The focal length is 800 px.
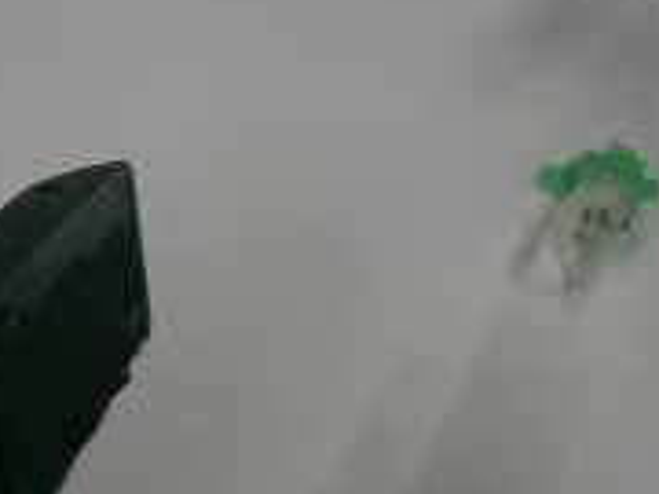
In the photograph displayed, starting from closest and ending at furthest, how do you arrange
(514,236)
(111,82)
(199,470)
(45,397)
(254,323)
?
(45,397), (199,470), (254,323), (514,236), (111,82)

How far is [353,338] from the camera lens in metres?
0.17

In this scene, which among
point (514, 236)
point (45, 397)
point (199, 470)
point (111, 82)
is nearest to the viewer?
point (45, 397)

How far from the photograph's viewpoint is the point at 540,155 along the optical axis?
8.21 inches

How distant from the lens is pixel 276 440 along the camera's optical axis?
15.1 centimetres

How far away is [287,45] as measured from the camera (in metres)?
0.23

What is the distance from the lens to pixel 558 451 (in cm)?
15.3

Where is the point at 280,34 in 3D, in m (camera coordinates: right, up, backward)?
(-0.014, 0.062, -0.234)

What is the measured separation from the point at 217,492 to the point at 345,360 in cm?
3.7

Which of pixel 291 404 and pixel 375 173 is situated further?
pixel 375 173

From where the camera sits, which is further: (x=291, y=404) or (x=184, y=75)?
(x=184, y=75)

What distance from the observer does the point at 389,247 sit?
0.18 meters

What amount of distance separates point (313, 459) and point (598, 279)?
81 mm

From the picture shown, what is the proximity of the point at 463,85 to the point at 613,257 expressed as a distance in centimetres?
6.9

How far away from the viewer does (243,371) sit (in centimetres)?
16.0

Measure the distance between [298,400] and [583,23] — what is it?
0.17 metres

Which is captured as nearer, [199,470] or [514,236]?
[199,470]

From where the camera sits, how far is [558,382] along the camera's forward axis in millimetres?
163

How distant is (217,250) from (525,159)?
85 millimetres

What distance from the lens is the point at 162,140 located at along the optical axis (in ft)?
0.66

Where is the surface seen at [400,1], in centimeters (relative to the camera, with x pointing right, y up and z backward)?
(2.3, 7.8, -25.1)

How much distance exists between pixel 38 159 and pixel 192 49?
56 mm

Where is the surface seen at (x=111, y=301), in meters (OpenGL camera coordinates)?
(-0.024, -0.006, -0.092)
